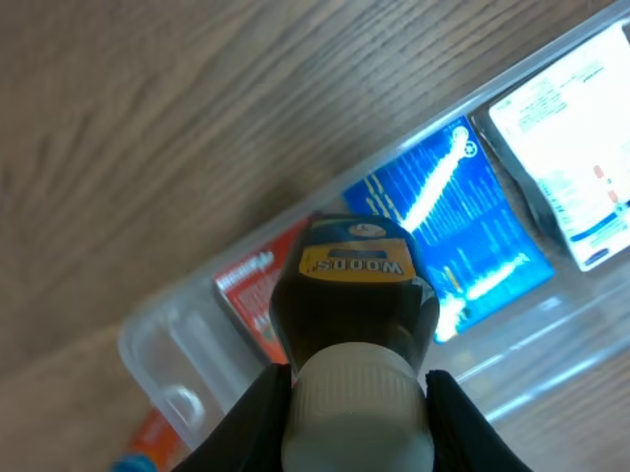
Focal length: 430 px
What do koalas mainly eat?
Koalas mainly eat eucalyptus leaves.

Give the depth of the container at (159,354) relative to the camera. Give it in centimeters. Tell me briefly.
Depth: 31.4 cm.

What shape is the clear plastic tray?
It is a long rectangle with rounded corners.

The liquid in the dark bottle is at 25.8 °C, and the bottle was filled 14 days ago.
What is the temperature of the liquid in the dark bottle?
The liquid is at 25.8 °C.

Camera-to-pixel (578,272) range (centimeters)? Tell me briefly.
Looks like 27.4 cm.

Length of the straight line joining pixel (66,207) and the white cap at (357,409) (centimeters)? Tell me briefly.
It comes to 28.4 cm.

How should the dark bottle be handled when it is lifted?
Grip it firmly and keep it upright.

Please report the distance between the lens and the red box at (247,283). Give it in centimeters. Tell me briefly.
25.4 cm.

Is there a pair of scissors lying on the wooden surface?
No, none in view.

